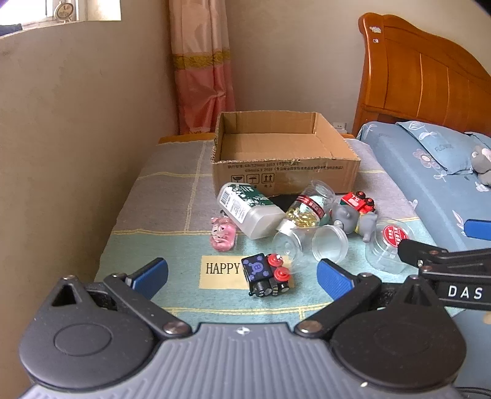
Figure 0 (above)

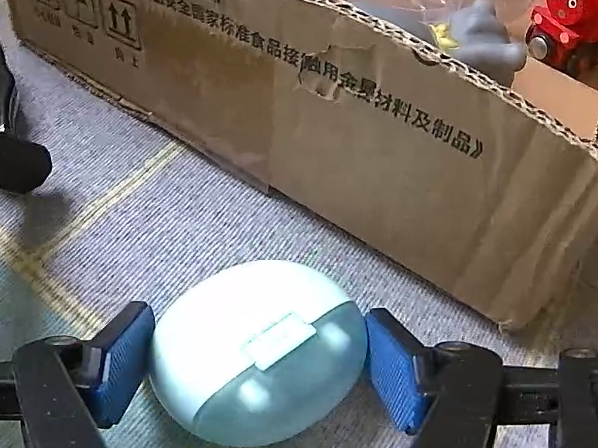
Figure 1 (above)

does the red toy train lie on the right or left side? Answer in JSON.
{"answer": "right"}
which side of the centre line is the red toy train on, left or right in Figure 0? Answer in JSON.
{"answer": "right"}
